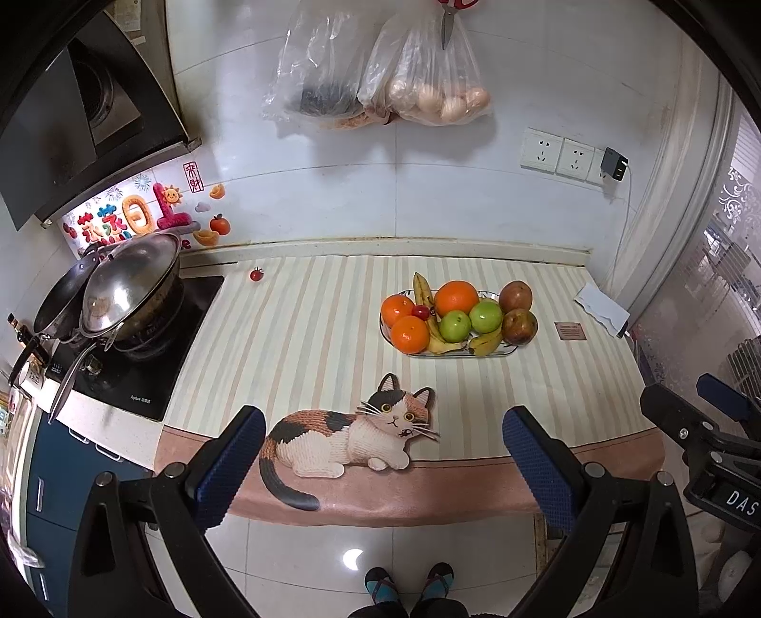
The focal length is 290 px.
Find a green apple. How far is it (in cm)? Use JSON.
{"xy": [455, 324], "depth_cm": 45.1}
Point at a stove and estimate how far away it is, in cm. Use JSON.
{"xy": [141, 391], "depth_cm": 43.7}
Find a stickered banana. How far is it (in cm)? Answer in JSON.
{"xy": [484, 344], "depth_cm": 44.6}
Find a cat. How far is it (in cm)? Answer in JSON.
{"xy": [315, 443], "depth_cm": 40.1}
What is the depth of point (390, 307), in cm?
49.3
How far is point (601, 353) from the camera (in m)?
0.483
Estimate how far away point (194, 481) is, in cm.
6.3
